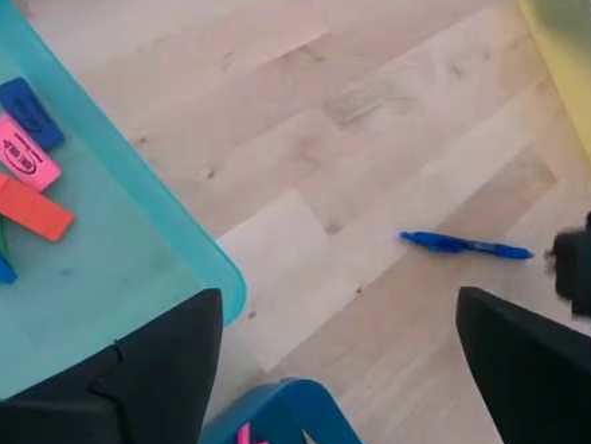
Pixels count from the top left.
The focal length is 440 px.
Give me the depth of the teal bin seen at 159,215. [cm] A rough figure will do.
28
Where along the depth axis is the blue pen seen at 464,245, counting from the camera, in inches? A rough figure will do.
15
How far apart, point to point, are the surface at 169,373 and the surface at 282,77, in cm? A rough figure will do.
31
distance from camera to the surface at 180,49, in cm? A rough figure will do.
32
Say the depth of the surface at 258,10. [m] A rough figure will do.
0.36
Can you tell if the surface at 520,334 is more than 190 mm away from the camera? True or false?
False
